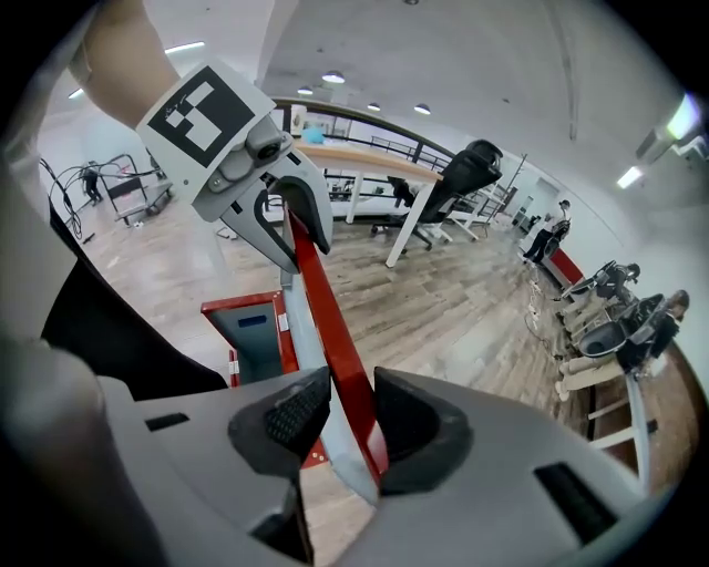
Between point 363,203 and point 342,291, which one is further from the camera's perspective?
point 363,203

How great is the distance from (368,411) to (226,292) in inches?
43.27

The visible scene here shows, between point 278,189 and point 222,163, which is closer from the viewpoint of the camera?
point 222,163

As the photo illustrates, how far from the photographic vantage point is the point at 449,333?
1041 millimetres

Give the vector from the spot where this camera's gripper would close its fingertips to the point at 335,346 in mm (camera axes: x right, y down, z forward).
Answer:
(-7, -8, 16)

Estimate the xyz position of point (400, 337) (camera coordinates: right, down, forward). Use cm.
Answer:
(28.1, 30.0, 95.2)

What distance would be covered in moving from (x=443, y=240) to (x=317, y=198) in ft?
7.402

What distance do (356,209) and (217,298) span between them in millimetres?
1528

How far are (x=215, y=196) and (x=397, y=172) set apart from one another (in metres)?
0.806

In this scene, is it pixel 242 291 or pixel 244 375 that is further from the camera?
pixel 242 291

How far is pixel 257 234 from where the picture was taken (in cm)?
14.1

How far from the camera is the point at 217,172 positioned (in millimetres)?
98

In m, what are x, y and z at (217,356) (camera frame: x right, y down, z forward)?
(-0.657, 0.337, 0.650)

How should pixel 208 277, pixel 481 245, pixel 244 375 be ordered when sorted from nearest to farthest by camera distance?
pixel 244 375 < pixel 208 277 < pixel 481 245

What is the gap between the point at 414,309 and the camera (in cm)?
111.9

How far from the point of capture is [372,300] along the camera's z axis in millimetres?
1088

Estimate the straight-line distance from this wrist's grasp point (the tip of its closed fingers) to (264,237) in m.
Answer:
0.132

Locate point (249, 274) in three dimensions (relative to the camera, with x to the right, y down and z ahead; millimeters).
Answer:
(-684, -83, 1008)

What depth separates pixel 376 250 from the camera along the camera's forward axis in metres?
1.467

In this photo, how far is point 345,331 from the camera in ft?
0.424

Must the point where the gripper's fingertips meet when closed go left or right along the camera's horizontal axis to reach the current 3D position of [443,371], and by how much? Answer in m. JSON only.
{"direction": "right", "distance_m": 0.537}

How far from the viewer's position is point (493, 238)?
2.876 m

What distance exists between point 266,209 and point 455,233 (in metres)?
2.574

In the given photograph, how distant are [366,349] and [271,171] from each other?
869 millimetres

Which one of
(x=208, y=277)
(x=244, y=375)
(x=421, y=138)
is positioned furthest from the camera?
(x=421, y=138)

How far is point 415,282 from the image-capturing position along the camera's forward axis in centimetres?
130.5

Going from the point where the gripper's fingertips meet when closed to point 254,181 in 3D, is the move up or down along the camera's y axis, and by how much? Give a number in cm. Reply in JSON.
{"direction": "up", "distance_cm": 14.6}
